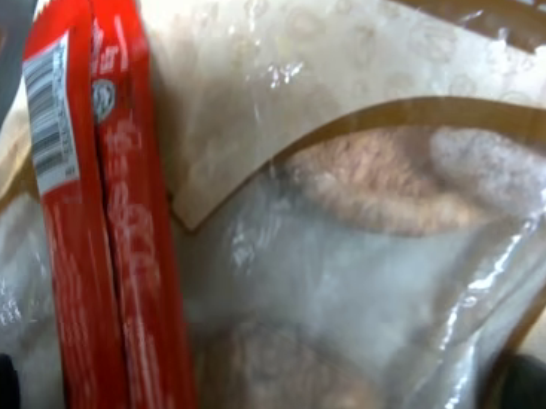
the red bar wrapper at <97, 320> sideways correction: 23 mm left.
